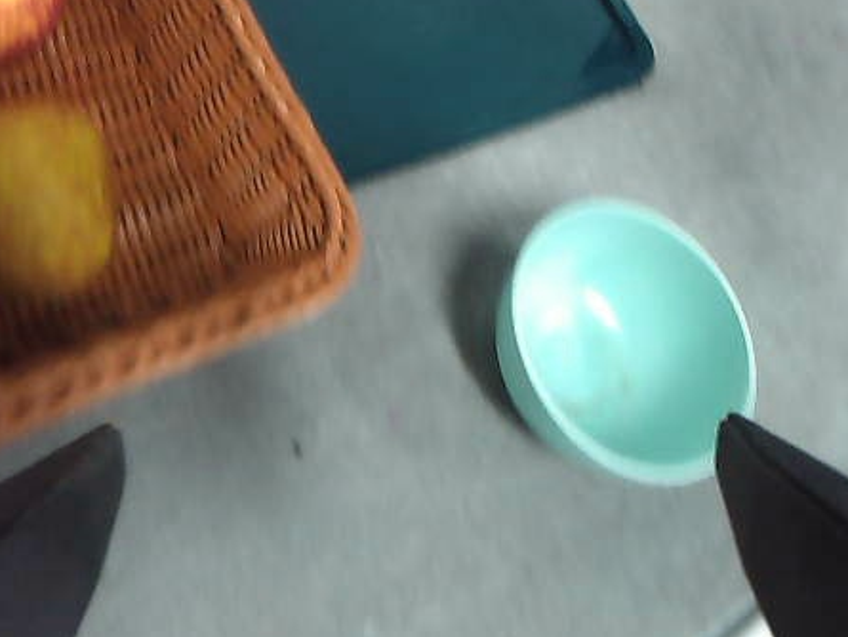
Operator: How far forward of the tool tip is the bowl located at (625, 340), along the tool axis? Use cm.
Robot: 28.0
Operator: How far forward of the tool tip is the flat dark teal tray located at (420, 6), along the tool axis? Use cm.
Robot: 38.0
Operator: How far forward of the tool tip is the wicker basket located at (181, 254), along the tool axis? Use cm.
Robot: 22.5
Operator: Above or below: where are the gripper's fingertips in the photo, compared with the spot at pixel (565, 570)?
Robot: Above.
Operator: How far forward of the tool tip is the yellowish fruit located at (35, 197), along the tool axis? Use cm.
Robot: 17.2
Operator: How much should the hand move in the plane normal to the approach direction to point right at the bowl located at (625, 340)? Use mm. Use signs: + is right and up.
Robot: 99, -129
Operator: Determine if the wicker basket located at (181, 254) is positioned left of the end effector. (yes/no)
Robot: Yes.
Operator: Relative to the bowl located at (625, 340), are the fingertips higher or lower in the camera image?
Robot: Lower.
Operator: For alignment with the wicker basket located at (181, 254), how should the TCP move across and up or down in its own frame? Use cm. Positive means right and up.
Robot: -10.0, -6.1
